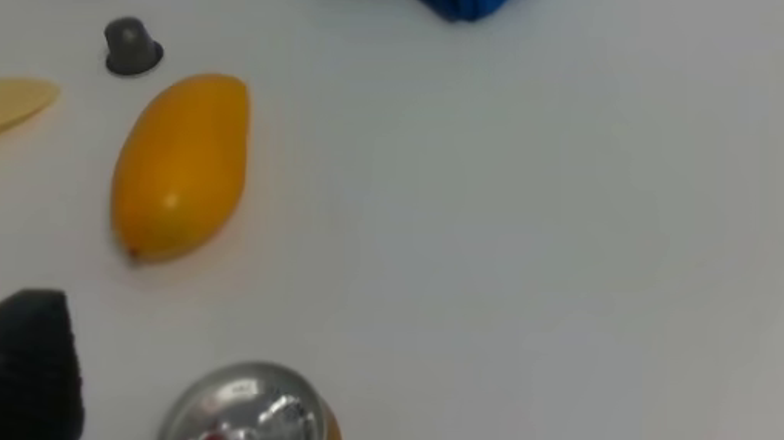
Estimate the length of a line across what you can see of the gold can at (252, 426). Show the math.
Real size ≈ 6.1 cm
Edge pixels: (160, 426), (338, 426)
Apparent size = 338 − 160 = 178 px
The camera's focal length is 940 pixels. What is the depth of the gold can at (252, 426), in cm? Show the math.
Depth = focal length × real size / apparent size = 940 × 6.1 / 178 = 32.2 cm
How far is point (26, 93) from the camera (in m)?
0.57
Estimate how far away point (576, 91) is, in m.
0.58
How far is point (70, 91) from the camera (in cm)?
57.8
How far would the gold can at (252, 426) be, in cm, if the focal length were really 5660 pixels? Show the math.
Depth = focal length × real size / apparent size = 5660 × 6.1 / 178 = 194.0 cm
